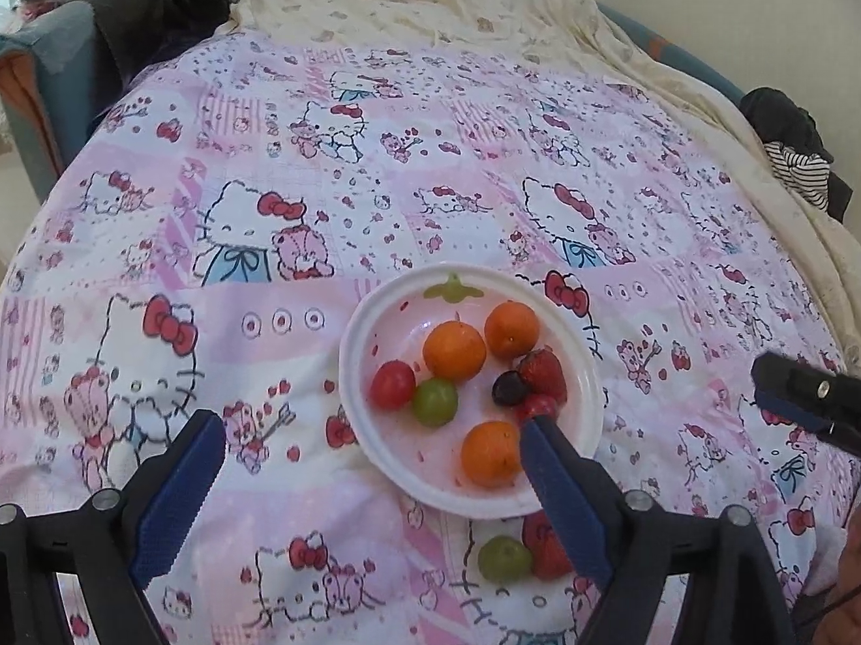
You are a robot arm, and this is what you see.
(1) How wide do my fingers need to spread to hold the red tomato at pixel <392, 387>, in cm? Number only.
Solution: 2.8
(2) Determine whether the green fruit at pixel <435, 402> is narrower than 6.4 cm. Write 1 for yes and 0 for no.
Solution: 1
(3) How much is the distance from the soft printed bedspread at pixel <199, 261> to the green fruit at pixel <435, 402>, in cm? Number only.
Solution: 20.0
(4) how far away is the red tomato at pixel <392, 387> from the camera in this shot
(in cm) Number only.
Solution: 25.2
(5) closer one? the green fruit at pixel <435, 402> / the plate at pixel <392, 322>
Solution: green fruit
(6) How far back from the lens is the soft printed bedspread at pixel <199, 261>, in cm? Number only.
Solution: 28.6
